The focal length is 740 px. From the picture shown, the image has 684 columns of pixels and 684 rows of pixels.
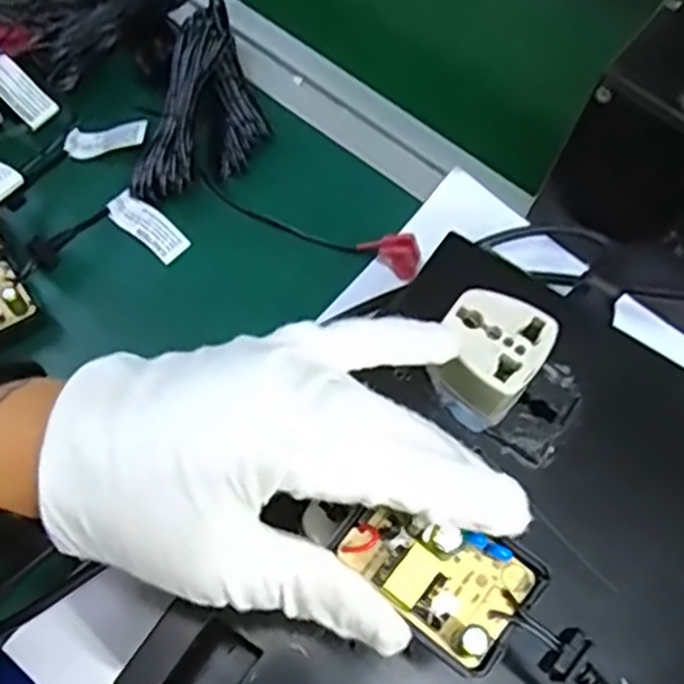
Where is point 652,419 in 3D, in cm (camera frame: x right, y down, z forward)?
(22.9, 5.9, 56.3)

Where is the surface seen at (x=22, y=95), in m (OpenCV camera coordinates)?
(-0.165, -0.126, 0.388)

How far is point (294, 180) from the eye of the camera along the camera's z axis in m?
0.428

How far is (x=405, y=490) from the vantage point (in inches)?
7.75

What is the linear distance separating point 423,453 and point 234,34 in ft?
1.022

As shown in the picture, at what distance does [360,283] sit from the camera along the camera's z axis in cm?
38.4

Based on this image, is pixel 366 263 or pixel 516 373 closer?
pixel 516 373

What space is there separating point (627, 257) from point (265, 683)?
0.809 ft

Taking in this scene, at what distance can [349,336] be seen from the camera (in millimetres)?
260

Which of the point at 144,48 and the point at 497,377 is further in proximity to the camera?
the point at 144,48

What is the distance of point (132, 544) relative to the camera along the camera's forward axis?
0.210 metres

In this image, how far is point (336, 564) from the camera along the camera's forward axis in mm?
209

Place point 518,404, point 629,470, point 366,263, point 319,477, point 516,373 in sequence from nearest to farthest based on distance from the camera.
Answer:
1. point 319,477
2. point 516,373
3. point 518,404
4. point 366,263
5. point 629,470

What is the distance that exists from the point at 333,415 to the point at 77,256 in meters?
0.234

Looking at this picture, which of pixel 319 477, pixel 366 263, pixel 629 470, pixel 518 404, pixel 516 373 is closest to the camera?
pixel 319 477

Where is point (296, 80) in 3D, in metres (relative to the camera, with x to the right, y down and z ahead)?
(-0.027, -0.149, 0.442)

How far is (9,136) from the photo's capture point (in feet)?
1.274

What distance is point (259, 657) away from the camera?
0.824 ft

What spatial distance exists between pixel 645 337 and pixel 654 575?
28.0 centimetres

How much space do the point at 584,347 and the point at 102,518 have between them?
17.37 inches

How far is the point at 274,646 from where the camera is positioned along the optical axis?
25.2 centimetres

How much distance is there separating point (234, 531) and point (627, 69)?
0.237m

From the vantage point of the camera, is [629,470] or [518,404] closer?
[518,404]
